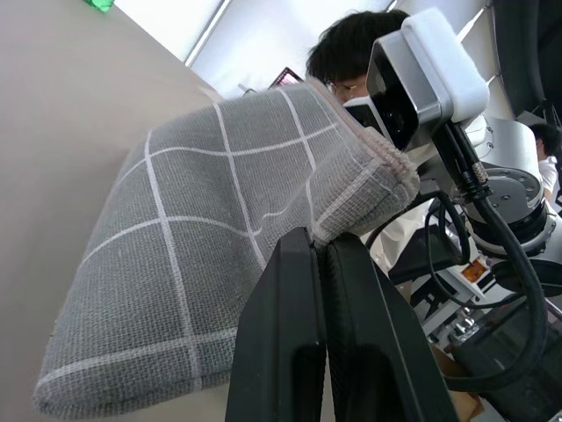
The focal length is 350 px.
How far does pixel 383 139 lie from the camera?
8.8 cm

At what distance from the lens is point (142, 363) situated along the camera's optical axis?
85 mm

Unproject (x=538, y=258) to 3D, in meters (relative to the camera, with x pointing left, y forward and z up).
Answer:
(-0.212, 0.285, -0.038)

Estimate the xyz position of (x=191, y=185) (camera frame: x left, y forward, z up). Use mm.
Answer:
(37, 138, 11)

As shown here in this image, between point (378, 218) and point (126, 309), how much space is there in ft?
0.234

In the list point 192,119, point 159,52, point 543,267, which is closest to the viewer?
point 192,119

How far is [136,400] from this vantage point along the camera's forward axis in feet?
0.277

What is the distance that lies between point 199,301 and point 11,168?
14.4 centimetres

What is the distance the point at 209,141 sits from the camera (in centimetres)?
16.1

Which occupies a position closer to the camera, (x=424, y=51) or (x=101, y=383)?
(x=101, y=383)

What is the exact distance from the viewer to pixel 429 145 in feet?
0.490

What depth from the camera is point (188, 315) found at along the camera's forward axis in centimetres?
9.3

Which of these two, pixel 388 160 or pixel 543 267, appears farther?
pixel 543 267

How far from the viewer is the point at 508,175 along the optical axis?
0.233m

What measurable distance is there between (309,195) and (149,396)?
0.213 feet

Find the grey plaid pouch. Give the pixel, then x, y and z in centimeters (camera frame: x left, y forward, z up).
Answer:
(203, 263), at (2.5, 10.6, -1.6)

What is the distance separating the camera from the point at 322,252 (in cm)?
8.4

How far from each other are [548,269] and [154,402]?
1.066 feet
